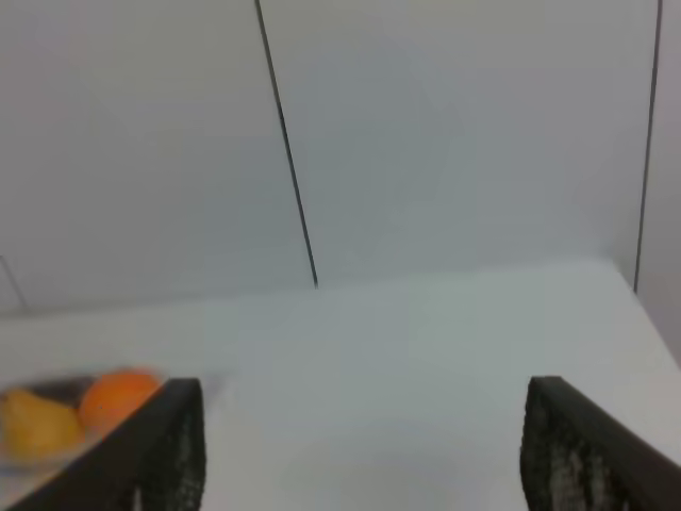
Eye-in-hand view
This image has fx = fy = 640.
Give the pixel coordinates of any fruit.
Answer:
<112, 399>
